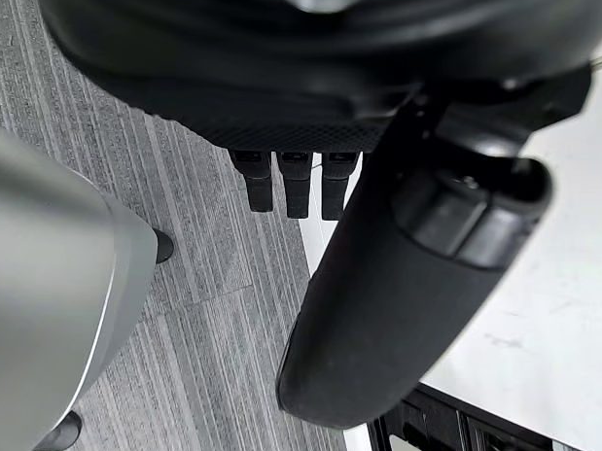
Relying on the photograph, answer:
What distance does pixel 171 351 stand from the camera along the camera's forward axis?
559mm

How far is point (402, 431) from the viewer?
0.548 m

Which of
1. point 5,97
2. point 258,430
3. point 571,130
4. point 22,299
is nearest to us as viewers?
point 22,299

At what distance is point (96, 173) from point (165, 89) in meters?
0.575

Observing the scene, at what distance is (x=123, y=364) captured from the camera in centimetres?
52.1

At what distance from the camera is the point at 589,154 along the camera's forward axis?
25.0 cm

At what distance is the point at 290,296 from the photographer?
2.262 ft

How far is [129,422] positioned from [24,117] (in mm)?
541

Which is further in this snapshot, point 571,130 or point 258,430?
point 258,430

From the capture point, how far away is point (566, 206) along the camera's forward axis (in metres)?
0.270

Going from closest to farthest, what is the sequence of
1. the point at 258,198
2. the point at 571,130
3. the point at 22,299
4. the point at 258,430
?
the point at 22,299 < the point at 258,198 < the point at 571,130 < the point at 258,430

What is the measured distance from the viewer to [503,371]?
1.157 ft

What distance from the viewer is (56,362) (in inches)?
5.12

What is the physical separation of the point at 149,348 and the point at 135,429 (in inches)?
5.57

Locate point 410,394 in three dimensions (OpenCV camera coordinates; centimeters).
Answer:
(19.9, 30.4, 50.3)

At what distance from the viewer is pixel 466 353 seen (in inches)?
15.47

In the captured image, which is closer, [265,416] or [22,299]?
[22,299]

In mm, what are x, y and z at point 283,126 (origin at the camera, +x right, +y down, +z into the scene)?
(-4, -24, 72)

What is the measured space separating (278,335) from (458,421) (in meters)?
0.383

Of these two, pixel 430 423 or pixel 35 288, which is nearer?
pixel 35 288

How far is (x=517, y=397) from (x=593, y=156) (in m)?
0.292

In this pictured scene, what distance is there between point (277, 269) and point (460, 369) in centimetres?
40.9

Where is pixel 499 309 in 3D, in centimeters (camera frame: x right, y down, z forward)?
(24.5, 10.4, 34.3)
